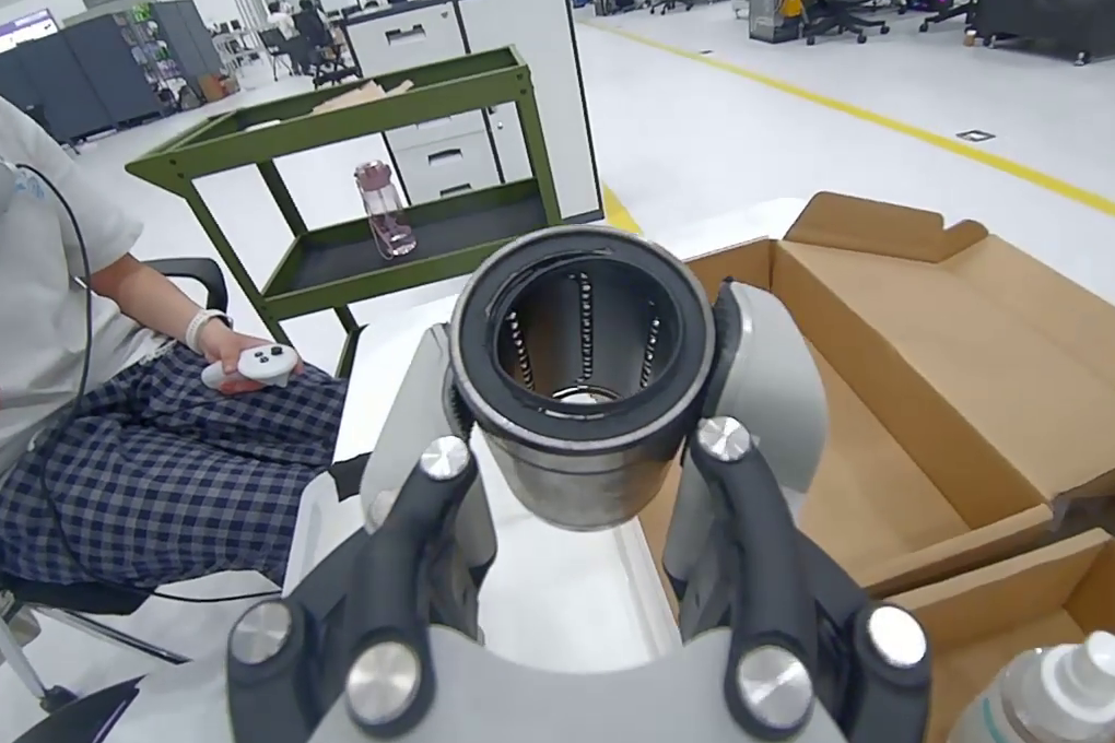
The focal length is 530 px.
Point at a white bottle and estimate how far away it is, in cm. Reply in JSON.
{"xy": [1037, 715], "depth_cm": 16.3}
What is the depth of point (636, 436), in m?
0.096
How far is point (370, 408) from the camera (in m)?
0.541
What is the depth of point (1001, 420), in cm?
30.2
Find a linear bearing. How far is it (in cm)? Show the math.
Pixel: (566, 471)
Edge pixels: (481, 427), (710, 307)
Apparent size = √((710 - 481)² + (427 - 307)²) = 259 px
Physical size ≈ 5.2 cm
Depth = focal length · physical size / apparent size = 530 · 5.2 / 259 = 10.6 cm
